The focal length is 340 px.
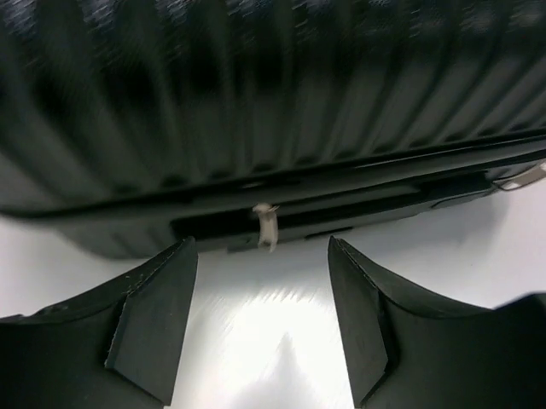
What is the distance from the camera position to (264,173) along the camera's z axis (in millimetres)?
167

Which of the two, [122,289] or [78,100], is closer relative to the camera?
[122,289]

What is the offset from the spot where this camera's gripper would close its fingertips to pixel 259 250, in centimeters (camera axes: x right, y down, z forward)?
(-0.7, 1.9, 12.7)

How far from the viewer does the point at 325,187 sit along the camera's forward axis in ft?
0.61

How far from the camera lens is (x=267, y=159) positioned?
0.16m

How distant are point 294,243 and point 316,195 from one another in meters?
0.10

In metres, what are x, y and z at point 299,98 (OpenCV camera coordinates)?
(0.009, -0.041, 0.128)

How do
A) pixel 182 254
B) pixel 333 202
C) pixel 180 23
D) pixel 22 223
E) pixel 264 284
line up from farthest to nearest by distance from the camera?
1. pixel 264 284
2. pixel 333 202
3. pixel 22 223
4. pixel 182 254
5. pixel 180 23

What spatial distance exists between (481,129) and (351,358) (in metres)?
0.14

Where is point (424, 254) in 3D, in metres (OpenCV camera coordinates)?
(0.127, 0.043, 0.286)

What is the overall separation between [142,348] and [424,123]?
15.0 centimetres

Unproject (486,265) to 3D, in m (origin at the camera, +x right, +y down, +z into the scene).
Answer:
(0.182, 0.052, 0.286)

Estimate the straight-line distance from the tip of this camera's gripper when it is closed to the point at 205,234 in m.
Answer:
0.07

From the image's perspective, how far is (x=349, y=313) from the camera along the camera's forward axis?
11.1 cm

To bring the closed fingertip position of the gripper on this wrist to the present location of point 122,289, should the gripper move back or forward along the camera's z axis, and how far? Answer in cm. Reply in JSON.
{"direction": "back", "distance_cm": 6.0}

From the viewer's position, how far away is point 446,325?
1.88 inches

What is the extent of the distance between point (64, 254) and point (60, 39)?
0.21 meters

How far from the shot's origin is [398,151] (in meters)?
0.18

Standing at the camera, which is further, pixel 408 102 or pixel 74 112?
pixel 408 102

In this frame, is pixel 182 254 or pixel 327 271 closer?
pixel 182 254

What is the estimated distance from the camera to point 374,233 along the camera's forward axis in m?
0.29

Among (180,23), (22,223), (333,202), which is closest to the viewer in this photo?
(180,23)

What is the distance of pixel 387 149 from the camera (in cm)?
17.4

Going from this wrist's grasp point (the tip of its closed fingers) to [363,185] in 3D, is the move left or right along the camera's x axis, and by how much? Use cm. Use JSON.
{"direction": "right", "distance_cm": 5.7}

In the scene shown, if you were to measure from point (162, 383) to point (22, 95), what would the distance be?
103mm

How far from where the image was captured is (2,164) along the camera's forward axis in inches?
4.97
